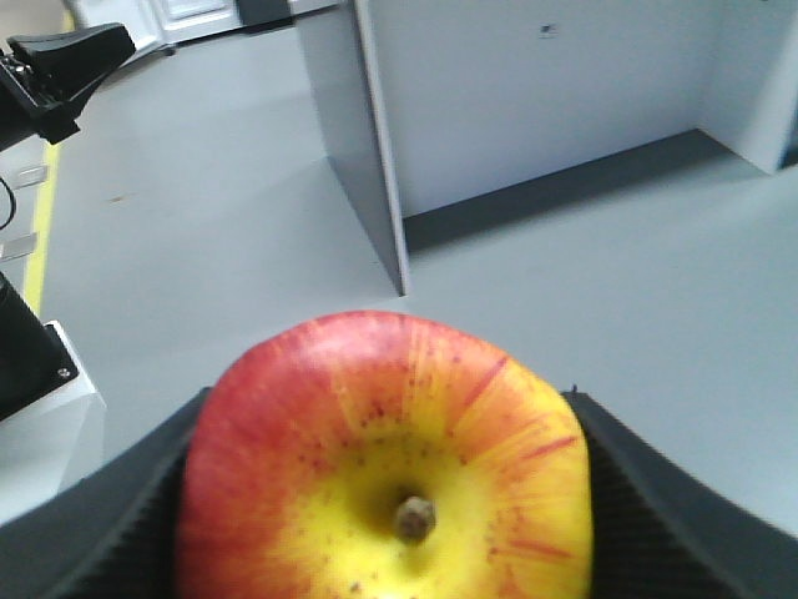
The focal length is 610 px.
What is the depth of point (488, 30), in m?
1.598
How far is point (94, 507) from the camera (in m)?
0.078
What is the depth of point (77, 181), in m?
2.281
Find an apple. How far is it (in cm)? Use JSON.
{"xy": [378, 456], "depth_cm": 9.1}
